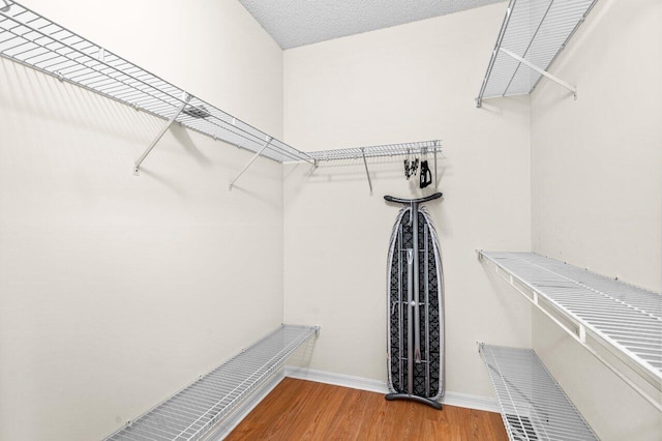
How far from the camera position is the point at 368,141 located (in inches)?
90.7

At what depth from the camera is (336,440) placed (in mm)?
1704

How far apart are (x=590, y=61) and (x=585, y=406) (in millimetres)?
1394

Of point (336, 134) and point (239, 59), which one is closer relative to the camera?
point (239, 59)

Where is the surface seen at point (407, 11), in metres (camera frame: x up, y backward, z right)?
(1.47, -2.09, 0.54)

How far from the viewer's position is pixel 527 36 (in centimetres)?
148

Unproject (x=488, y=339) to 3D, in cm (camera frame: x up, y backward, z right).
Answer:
(-81, -202, 107)

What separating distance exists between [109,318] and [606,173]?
76.5 inches

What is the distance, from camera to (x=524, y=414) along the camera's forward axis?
1.33 meters

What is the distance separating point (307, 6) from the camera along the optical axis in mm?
2023

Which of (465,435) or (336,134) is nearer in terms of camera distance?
(465,435)

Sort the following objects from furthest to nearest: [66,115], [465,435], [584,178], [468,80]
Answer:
1. [468,80]
2. [465,435]
3. [584,178]
4. [66,115]

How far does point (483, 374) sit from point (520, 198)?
47.7 inches

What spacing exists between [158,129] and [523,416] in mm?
2101

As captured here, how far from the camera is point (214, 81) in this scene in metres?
1.74

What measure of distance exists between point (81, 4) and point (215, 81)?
2.32ft

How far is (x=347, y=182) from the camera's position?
2342mm

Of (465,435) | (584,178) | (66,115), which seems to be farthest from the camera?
(465,435)

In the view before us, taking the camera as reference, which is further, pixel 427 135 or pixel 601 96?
pixel 427 135

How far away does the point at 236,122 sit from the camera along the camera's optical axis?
165cm

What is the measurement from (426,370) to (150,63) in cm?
239

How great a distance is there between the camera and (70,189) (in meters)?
1.03

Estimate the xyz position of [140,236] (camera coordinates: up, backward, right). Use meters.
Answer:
(-0.07, -1.28, -0.82)
